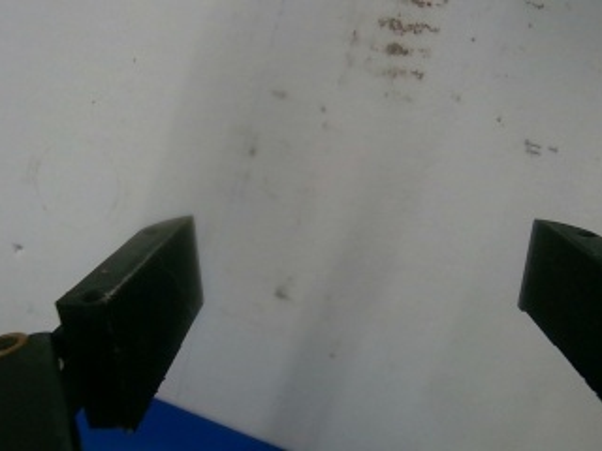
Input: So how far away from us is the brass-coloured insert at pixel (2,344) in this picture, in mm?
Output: It's 69 millimetres away.
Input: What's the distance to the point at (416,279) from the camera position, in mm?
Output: 205 millimetres.
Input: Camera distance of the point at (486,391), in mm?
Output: It's 206 millimetres away.
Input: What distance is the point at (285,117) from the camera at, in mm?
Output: I'd estimate 206 millimetres.
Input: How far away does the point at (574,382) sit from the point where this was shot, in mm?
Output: That's 198 millimetres.
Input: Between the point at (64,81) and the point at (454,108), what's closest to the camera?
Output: The point at (454,108) sits closer.
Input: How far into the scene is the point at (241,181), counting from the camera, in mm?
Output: Close to 213 millimetres.
